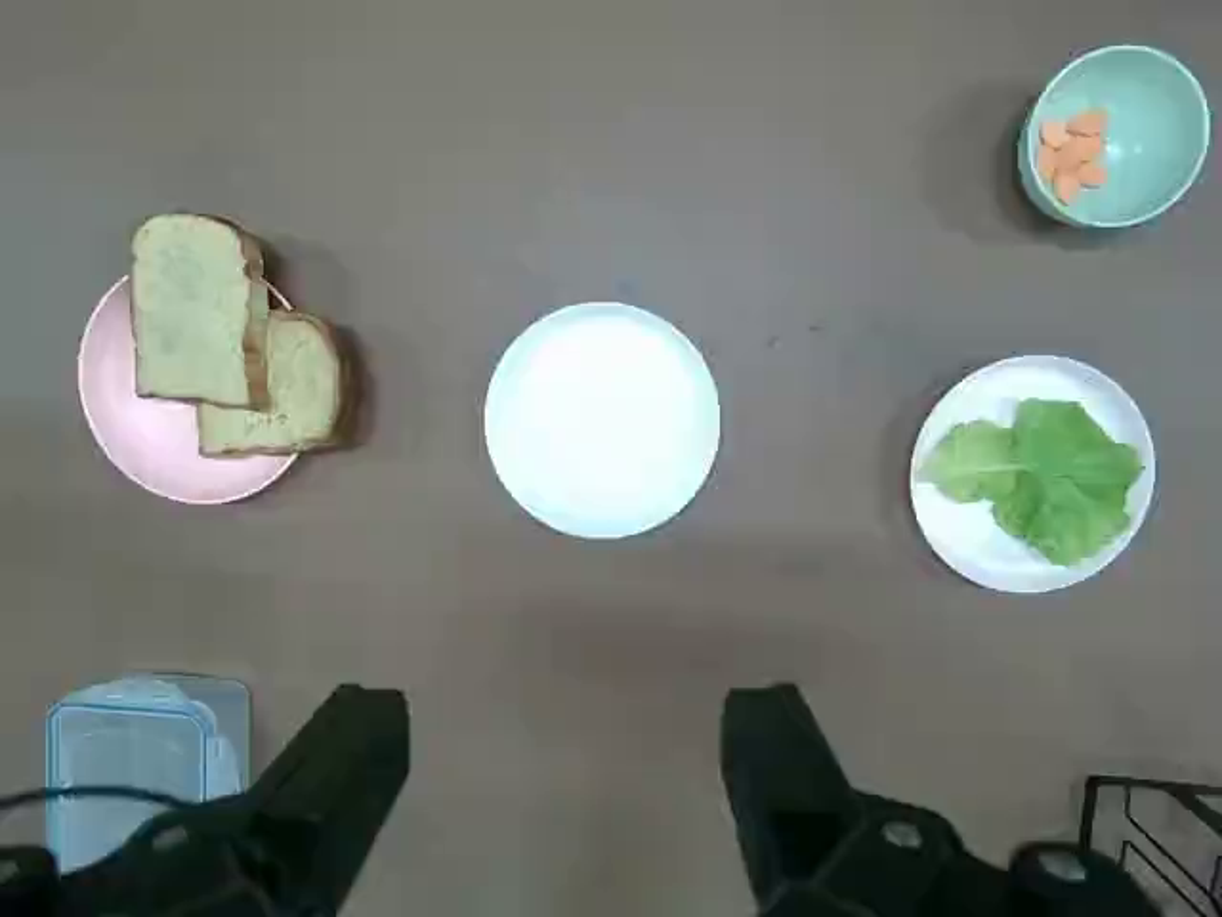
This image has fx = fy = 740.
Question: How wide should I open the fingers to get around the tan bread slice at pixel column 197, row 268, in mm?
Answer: 107 mm

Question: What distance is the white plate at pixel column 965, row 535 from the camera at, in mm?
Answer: 589 mm

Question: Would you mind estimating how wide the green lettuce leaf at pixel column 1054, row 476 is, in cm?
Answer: 14.2 cm

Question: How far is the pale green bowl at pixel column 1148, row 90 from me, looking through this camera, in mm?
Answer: 530 mm

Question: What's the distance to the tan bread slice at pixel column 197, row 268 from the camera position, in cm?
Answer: 55.1 cm

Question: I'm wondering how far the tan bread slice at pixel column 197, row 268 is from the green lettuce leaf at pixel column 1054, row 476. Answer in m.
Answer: 0.675 m

